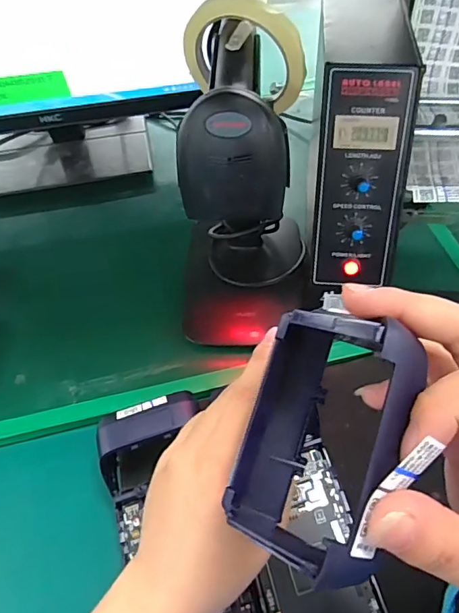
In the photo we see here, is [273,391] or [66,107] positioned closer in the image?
[273,391]

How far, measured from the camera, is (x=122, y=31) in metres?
0.52

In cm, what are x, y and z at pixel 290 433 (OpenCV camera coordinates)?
(2.5, 5.1, 18.8)

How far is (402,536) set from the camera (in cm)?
12.1

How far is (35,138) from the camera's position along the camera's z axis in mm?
665

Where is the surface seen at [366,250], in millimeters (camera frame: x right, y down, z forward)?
(118, -48, 389)

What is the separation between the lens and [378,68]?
1.064 ft

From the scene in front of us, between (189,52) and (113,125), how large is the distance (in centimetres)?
32.6

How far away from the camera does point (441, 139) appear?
37.9cm

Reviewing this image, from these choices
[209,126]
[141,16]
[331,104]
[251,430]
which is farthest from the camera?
[141,16]

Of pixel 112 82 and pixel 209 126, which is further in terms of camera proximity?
pixel 112 82

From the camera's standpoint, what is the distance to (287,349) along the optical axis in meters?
0.19

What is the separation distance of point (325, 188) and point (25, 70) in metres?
0.38

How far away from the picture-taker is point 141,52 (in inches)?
21.03

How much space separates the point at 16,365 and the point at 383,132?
0.39 metres

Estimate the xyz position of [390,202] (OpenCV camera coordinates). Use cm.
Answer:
(13.3, -8.5, 36.9)

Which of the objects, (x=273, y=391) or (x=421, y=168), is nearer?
(x=273, y=391)

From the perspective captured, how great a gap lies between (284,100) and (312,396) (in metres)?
0.27

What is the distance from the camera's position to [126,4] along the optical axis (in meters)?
0.50

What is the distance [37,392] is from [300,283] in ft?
0.87

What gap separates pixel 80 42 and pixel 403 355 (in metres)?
0.54

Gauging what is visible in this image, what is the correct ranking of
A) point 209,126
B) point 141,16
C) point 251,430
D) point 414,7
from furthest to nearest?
point 141,16 → point 414,7 → point 209,126 → point 251,430

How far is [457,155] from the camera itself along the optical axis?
1.226ft
